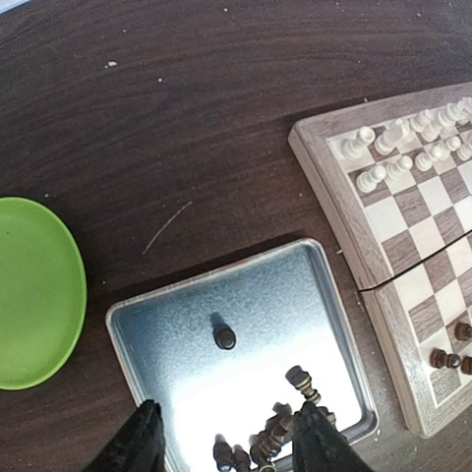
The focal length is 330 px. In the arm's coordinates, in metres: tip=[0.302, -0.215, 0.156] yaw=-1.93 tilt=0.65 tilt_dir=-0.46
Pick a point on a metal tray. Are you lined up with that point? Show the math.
Metal tray: at (276, 297)
Going straight down, the gripper lands at: (212, 361)
Error right in the image ≈ 0.048 m
Error up in the image ≈ 0.047 m
Image right, in the arm's axes = (cos(yaw), sin(yaw)) = (cos(-1.93), sin(-1.93)) = (-0.352, -0.936)
Image up, in the arm's axes = (-sin(yaw), cos(yaw)) = (0.936, -0.352)
Move = error right × image right + error up × image up = 0.048 × (-0.352, -0.936) + 0.047 × (0.936, -0.352) = (0.027, -0.061) m
New position = tip + move = (0.302, -0.215) + (0.027, -0.061) = (0.329, -0.276) m
Length of the move = √(0.027² + (-0.061)²) = 0.067 m
Lined up (within 0.02 m)? 0.067 ≥ 0.02, so no
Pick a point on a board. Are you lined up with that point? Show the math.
Board: at (387, 228)
Going straight down, the gripper lands at: (212, 361)
Error right in the image ≈ 0.133 m
Error up in the image ≈ 0.097 m
Image right, in the arm's axes = (cos(yaw), sin(yaw)) = (cos(-1.93), sin(-1.93)) = (-0.352, -0.936)
Image up, in the arm's axes = (-sin(yaw), cos(yaw)) = (0.936, -0.352)
Move = error right × image right + error up × image up = 0.133 × (-0.352, -0.936) + 0.097 × (0.936, -0.352) = (0.044, -0.159) m
New position = tip + move = (0.302, -0.215) + (0.044, -0.159) = (0.346, -0.374) m
Length of the move = √(0.044² + (-0.159)²) = 0.165 m
Lined up (within 0.02 m)? 0.165 ≥ 0.02, so no
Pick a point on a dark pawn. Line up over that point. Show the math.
Dark pawn: at (440, 358)
Going straight down, the gripper lands at: (212, 361)
Error right in the image ≈ 0.176 m
Error up in the image ≈ -0.008 m
Image right, in the arm's axes = (cos(yaw), sin(yaw)) = (cos(-1.93), sin(-1.93)) = (-0.352, -0.936)
Image up, in the arm's axes = (-sin(yaw), cos(yaw)) = (0.936, -0.352)
Move = error right × image right + error up × image up = 0.176 × (-0.352, -0.936) + (-0.008) × (0.936, -0.352) = (-0.069, -0.162) m
New position = tip + move = (0.302, -0.215) + (-0.069, -0.162) = (0.233, -0.377) m
Length of the move = √((-0.069)² + (-0.162)²) = 0.176 m
Lined up already (within 0.02 m)? 0.176 ≥ 0.02, so no
